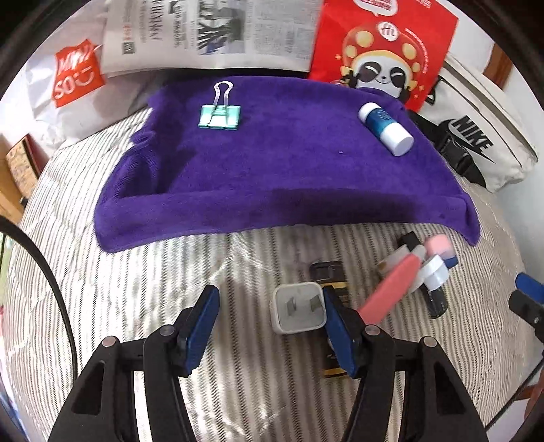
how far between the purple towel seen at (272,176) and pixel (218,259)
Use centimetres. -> Looks like 8.2 cm.
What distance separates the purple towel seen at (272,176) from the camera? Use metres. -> Approximately 0.171 m.
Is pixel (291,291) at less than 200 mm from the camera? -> Yes.
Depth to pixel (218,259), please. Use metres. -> That's 0.139 m.
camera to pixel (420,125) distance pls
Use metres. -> Looks like 0.265 m.
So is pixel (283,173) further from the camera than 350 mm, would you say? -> No.
